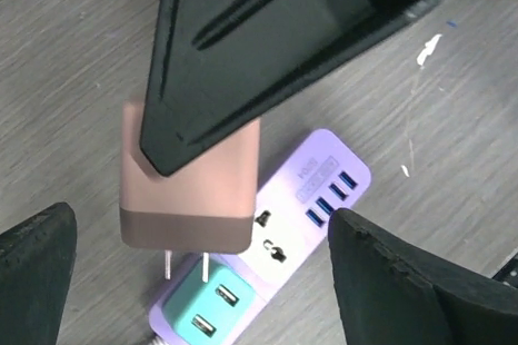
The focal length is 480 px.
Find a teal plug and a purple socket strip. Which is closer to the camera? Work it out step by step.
Teal plug: at (207, 306), depth ≈ 22.8 cm
Purple socket strip: at (321, 167), depth ≈ 29.1 cm
Comparison: 22.8 < 29.1
Closer: teal plug
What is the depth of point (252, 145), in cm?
13.5
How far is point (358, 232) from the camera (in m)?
0.12
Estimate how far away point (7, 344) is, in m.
0.10
